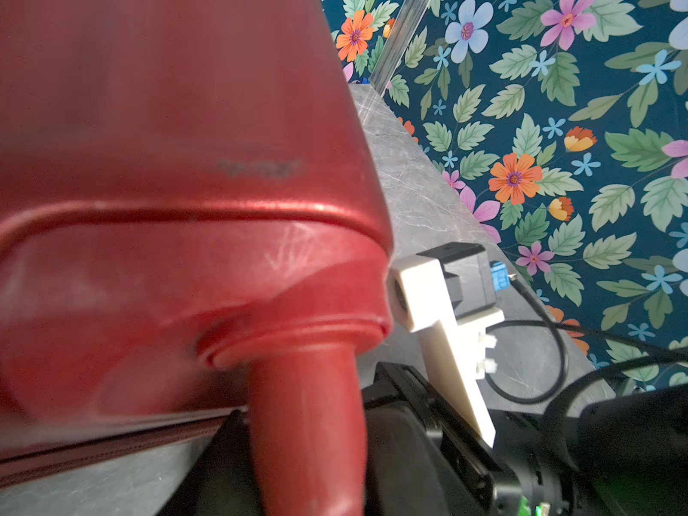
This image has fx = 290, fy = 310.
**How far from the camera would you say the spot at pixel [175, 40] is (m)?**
0.063

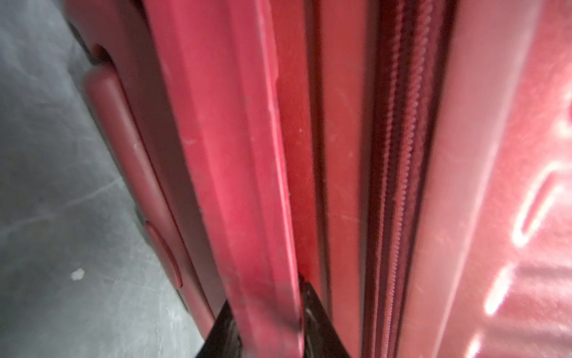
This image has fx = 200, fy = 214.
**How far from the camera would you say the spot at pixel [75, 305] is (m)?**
0.086

